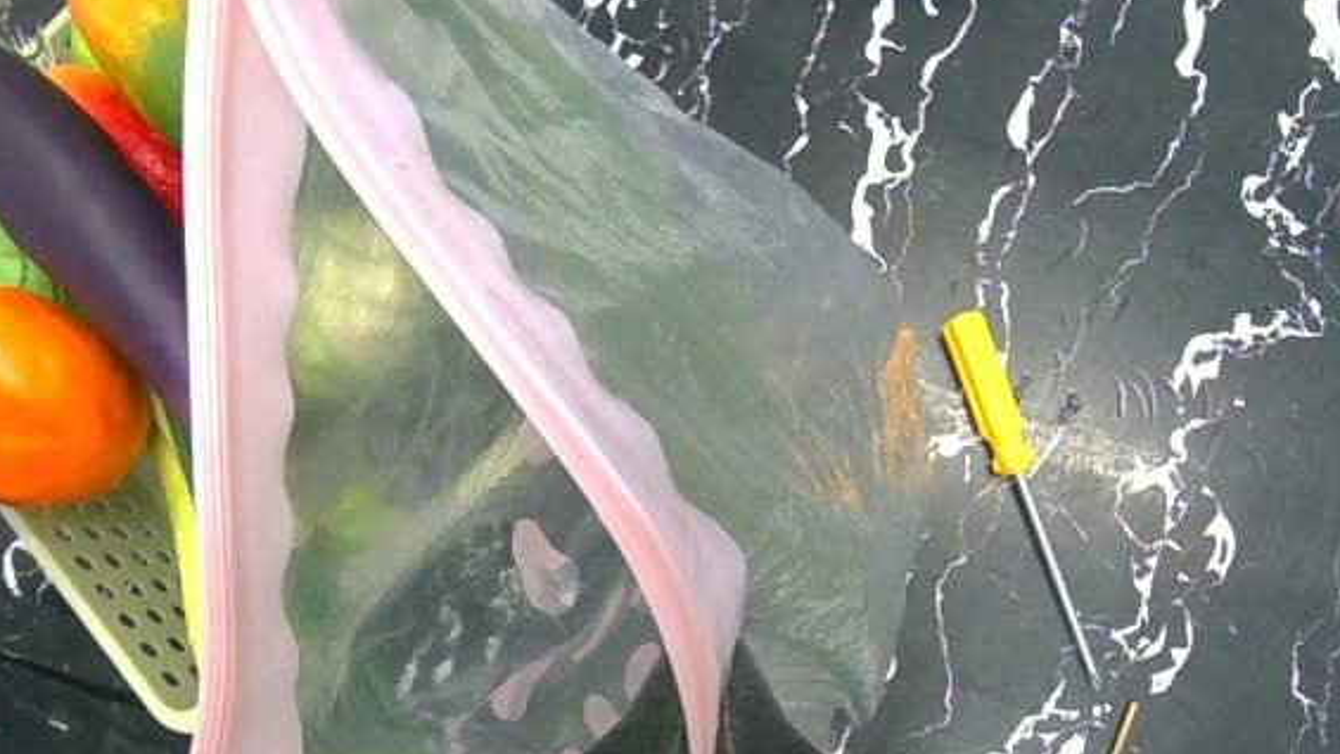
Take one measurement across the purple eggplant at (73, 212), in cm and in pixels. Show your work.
Actual size: about 4.5 cm
Edges: (28, 254), (126, 164)
Size in pixels = sqrt((126 - 28)^2 + (254 - 164)^2) = 133 px
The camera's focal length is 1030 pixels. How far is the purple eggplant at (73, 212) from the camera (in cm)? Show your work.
Depth = focal length * actual size / size in pixels = 1030 * 4.5 / 133 = 34.8 cm
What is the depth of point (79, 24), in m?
0.354
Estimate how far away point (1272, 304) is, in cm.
41.8
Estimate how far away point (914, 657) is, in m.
0.434
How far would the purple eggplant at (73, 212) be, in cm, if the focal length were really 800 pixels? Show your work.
Depth = focal length * actual size / size in pixels = 800 * 4.5 / 133 = 27.1 cm
